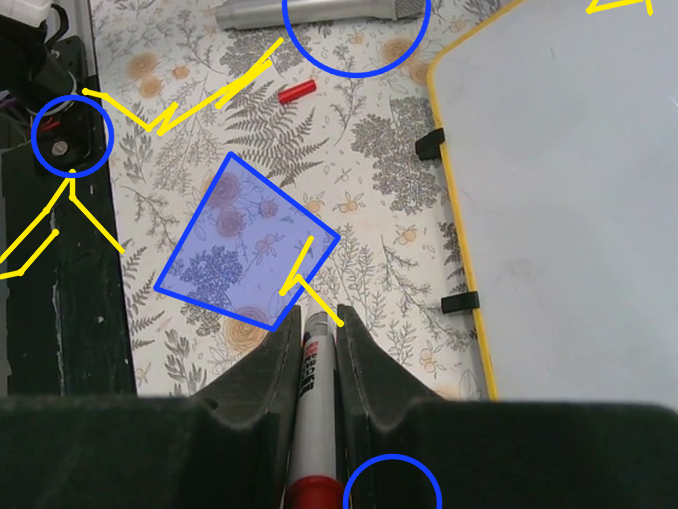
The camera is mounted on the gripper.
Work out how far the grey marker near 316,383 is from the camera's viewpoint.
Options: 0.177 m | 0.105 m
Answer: 0.105 m
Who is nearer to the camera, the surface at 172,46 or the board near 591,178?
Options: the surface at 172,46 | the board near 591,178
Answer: the board near 591,178
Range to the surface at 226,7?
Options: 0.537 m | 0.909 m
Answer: 0.537 m
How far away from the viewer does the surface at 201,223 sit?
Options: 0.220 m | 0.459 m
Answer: 0.459 m
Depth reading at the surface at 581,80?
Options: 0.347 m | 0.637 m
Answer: 0.347 m
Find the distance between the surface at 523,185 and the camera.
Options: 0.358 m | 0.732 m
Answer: 0.358 m
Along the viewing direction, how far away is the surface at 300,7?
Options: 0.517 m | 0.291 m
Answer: 0.517 m
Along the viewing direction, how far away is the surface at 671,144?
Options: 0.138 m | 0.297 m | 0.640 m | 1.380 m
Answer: 0.297 m
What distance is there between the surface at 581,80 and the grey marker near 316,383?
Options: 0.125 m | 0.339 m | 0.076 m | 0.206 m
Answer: 0.339 m
